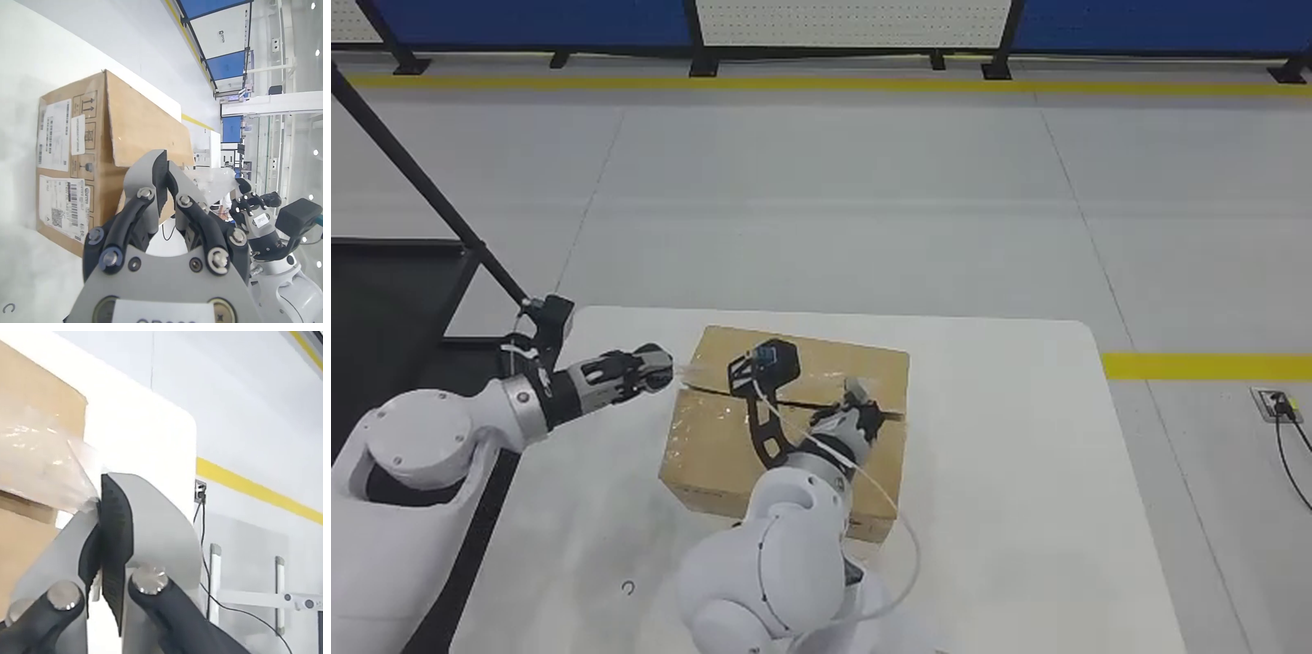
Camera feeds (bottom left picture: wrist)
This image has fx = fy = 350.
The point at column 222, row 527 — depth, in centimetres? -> 184.7 cm
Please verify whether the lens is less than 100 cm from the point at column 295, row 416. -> No
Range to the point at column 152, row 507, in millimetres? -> 94 mm
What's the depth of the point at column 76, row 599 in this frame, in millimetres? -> 79 mm
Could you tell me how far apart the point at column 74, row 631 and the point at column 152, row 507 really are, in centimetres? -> 3.6 cm
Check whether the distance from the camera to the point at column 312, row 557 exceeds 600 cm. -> No
